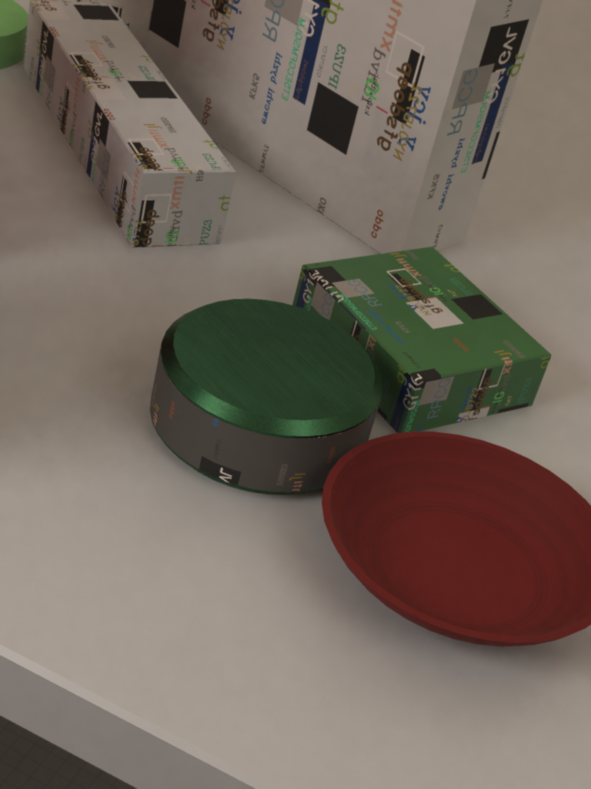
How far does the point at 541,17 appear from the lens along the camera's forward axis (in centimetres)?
100.9

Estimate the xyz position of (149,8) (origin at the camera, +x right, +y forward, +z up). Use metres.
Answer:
(-0.081, 0.781, 0.214)

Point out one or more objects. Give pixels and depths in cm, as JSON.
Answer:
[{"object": "box", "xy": [427, 337], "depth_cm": 57.3}, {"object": "bowl", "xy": [463, 537], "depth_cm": 51.3}]

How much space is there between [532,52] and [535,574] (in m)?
0.537

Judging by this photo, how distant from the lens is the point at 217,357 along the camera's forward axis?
51.8 cm

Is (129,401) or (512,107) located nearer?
(129,401)

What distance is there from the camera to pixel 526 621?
482 mm

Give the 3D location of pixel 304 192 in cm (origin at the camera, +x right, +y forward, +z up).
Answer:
(0.4, 70.1, 10.1)

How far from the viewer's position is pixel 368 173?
66.8 cm

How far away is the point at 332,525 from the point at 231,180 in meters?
0.216

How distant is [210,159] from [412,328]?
0.130 m

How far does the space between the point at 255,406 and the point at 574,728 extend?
0.504ft

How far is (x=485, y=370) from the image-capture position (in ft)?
1.855

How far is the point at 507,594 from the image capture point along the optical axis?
1.619ft

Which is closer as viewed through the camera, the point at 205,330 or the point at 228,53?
the point at 205,330

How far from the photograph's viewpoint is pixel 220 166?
2.070 ft

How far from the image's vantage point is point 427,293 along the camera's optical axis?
0.601 meters

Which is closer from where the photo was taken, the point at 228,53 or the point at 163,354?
the point at 163,354
